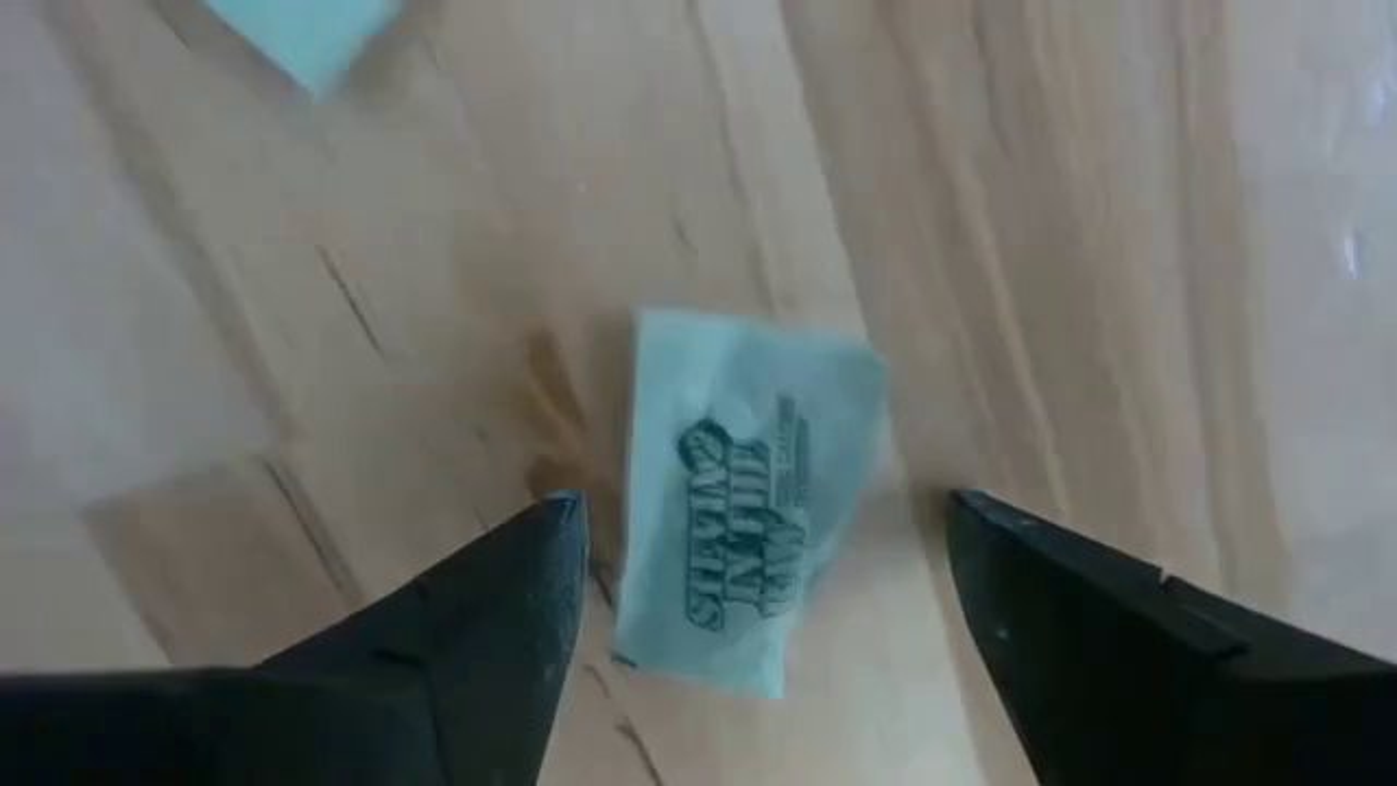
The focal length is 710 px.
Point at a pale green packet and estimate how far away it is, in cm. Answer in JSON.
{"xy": [743, 501], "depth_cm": 10.0}
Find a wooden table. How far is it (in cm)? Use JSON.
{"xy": [260, 328], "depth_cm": 10.1}
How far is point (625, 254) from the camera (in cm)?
9.8
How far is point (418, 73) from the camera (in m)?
0.09
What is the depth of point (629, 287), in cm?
9.9
